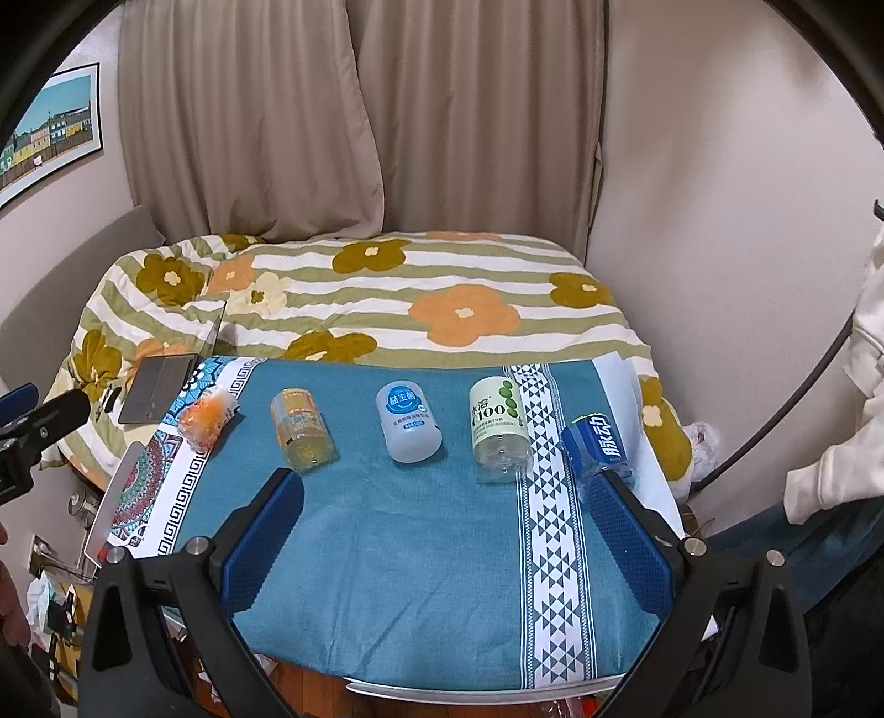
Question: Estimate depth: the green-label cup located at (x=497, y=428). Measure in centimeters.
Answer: 33.4 cm

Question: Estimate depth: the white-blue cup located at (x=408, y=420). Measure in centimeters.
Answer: 34.1 cm

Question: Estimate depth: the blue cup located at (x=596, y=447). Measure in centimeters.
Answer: 31.6 cm

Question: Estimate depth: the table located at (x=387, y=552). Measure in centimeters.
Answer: 29.7 cm

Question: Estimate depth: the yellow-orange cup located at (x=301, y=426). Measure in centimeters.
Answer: 33.6 cm

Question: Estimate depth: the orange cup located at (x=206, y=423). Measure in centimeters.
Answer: 34.7 cm

